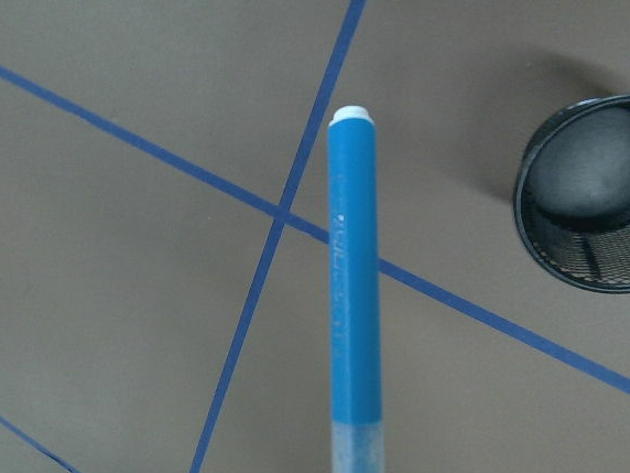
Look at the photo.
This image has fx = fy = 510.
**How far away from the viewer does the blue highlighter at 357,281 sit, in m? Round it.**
0.15

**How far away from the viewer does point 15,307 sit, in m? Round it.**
0.55

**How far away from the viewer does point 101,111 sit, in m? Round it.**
0.44

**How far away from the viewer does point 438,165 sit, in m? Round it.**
0.35

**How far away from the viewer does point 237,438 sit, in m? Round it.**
0.49

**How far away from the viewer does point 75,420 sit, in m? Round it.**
0.57

